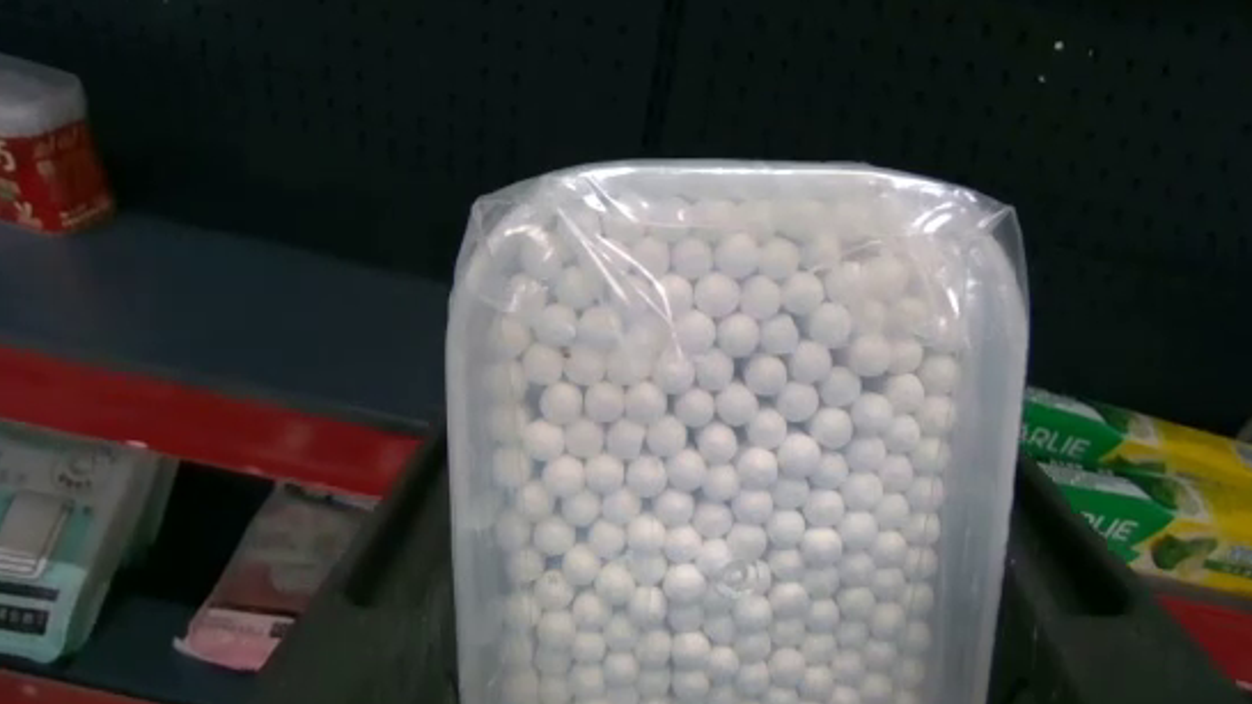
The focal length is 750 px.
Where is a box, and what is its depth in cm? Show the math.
Position in the image: (1237, 540)
Edge pixels: (1179, 579), (1198, 482)
Apparent span = sqrt((1198 - 1179)^2 + (579 - 482)^2) = 99 px
True span: about 5.3 cm
Depth = focal length * true span / apparent span = 750 * 5.3 / 99 = 40.2 cm
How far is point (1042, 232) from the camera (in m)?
0.598
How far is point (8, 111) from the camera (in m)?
0.425
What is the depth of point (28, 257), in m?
0.438
